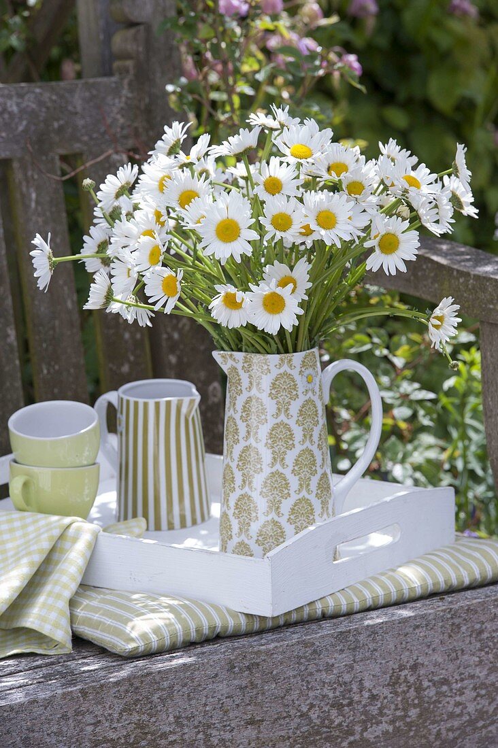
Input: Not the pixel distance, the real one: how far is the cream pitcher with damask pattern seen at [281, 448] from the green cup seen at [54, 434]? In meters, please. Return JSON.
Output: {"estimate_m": 0.298}
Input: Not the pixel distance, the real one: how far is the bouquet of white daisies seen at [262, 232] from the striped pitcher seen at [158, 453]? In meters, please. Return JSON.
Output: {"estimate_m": 0.324}
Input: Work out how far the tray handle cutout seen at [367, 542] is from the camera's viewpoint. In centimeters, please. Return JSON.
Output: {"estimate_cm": 152.7}
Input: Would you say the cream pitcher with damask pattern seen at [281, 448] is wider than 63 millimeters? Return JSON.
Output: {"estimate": true}
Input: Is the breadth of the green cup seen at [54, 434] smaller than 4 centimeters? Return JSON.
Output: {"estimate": false}
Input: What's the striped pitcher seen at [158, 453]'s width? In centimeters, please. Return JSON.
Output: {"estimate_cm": 10.3}
